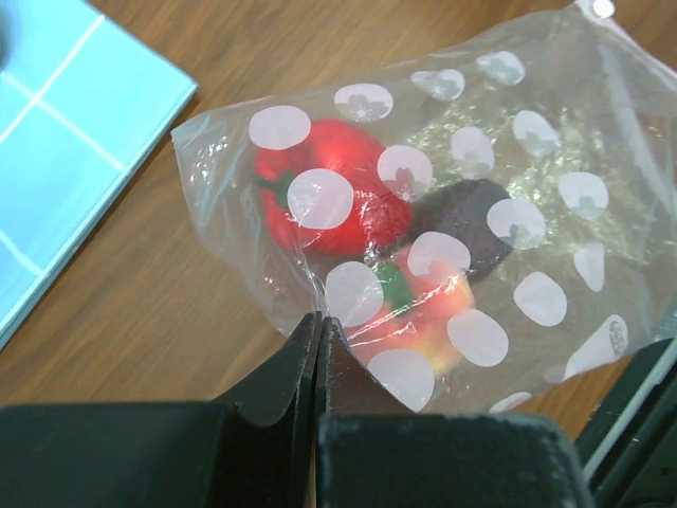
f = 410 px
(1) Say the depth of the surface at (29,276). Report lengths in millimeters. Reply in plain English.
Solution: 259 millimeters from the camera.
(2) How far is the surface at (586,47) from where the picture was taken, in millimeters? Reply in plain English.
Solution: Estimated at 291 millimeters.
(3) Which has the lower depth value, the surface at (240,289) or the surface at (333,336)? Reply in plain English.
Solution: The surface at (333,336) is the nearer one.
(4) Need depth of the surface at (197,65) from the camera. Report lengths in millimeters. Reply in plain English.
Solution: That's 279 millimeters.
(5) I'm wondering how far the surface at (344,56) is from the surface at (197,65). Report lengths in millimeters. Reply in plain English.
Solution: Looks like 101 millimeters.
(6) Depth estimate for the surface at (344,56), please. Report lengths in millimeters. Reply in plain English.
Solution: Roughly 289 millimeters from the viewpoint.
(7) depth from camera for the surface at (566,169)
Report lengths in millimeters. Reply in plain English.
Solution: Estimated at 264 millimeters.
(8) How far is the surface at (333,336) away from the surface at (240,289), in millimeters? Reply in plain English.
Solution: Estimated: 175 millimeters.
